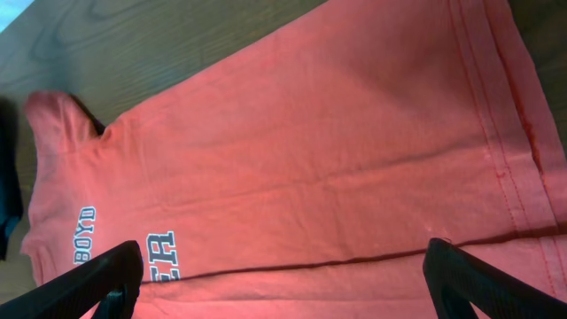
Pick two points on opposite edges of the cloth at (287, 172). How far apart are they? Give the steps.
True size ~ 20.8 cm
Opposite edges: (260, 40), (306, 266)
Size in pixels = sqrt((306 - 260)**2 + (266 - 40)**2) = 231 px
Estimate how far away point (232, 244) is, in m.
0.282
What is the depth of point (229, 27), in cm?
28.9
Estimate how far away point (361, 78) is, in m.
0.223
